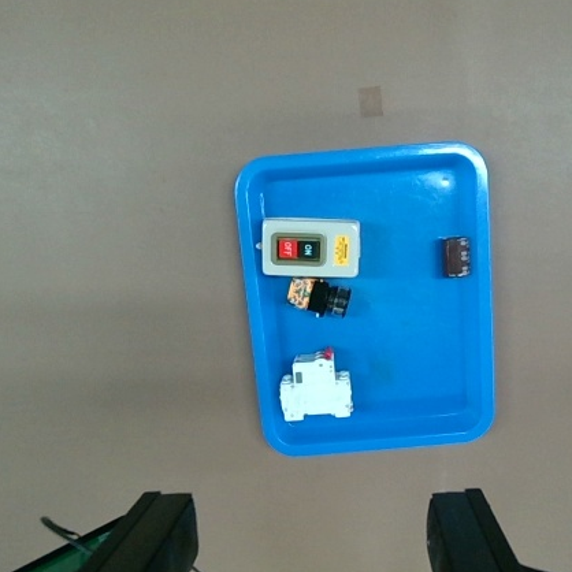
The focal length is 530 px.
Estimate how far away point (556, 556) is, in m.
0.675
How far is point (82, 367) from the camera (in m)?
0.614
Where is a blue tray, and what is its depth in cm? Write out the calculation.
Pixel: (413, 340)
Endpoints: (358, 149), (382, 447)
Apparent size = sqrt((382 - 358)**2 + (447 - 149)**2) = 299 px
Physical size ~ 32.9 cm
Distance = focal length * physical size / apparent size = 530 * 32.9 / 299 = 58.3 cm
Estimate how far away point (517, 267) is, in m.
0.597
